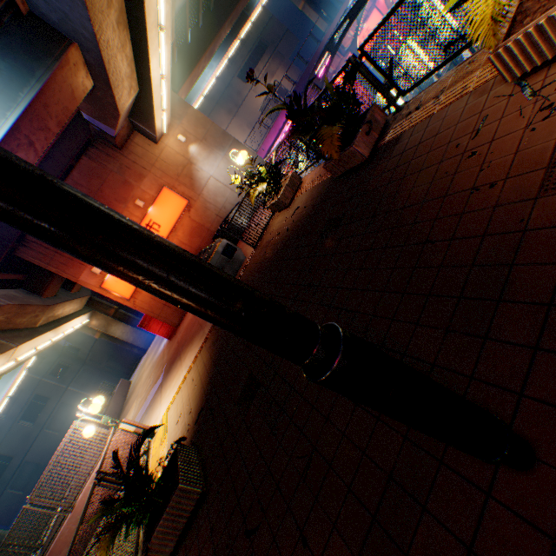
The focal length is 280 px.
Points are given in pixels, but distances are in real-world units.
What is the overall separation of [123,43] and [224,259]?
7.65m

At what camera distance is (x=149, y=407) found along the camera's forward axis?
11.6 m

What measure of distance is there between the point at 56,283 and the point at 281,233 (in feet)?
57.8

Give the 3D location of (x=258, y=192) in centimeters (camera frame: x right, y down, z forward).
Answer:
(-59, -257, 834)

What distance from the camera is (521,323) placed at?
180 cm

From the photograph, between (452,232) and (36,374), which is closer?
(452,232)

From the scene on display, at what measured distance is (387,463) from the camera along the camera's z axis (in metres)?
2.07

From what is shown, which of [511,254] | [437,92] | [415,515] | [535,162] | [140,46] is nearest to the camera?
[415,515]

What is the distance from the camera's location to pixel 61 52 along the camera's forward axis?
827 cm

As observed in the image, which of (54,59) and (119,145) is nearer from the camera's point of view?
(54,59)

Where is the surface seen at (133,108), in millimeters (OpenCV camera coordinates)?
(-7036, -8262, 13523)

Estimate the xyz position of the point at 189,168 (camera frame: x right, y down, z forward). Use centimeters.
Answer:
(-537, -669, 1692)

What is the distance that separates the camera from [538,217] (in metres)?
2.04

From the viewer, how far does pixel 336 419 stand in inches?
107

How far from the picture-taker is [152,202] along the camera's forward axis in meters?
16.2

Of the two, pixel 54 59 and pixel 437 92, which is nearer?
pixel 437 92

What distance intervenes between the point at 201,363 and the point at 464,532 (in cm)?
741

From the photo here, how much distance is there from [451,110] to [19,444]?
5017 cm

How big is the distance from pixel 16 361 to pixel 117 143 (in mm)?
12475

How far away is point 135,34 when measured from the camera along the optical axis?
8.96 metres

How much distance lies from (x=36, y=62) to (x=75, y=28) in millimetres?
1549

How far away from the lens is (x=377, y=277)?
3264 mm

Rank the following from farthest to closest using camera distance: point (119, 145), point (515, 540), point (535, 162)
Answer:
point (119, 145)
point (535, 162)
point (515, 540)
